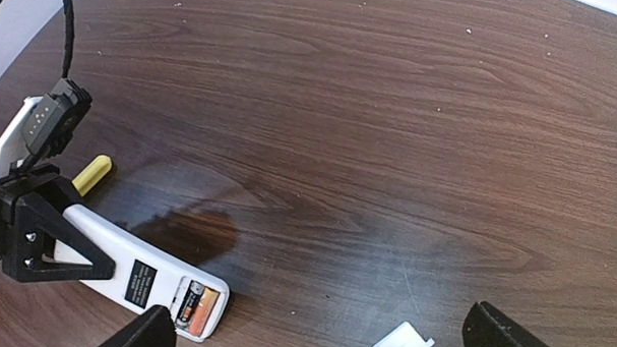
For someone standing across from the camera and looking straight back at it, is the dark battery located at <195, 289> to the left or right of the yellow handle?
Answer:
Left
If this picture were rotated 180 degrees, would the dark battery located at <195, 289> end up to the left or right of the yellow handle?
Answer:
Left
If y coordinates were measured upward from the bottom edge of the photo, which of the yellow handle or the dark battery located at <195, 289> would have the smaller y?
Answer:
The dark battery
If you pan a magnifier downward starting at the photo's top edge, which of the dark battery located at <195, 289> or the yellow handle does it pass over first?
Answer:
The yellow handle
